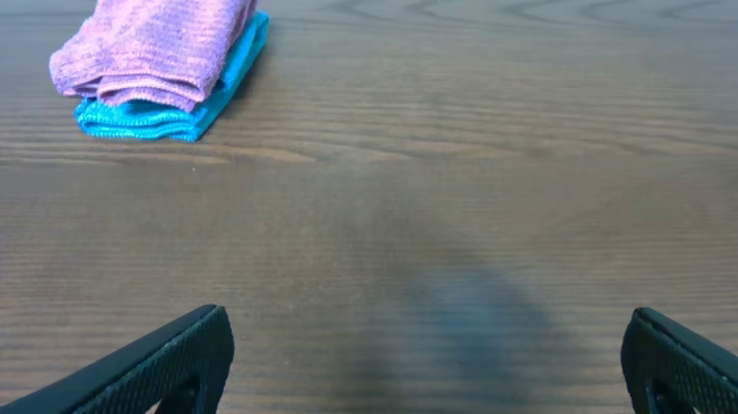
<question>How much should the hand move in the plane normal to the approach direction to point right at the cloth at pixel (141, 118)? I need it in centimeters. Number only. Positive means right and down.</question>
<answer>[-20.6, 2.5]</answer>
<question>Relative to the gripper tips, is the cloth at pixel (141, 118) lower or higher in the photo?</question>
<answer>higher</answer>
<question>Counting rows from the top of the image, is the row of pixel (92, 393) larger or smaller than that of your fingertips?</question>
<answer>larger</answer>
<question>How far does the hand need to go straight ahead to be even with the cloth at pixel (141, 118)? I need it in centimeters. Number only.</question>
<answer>22.6</answer>
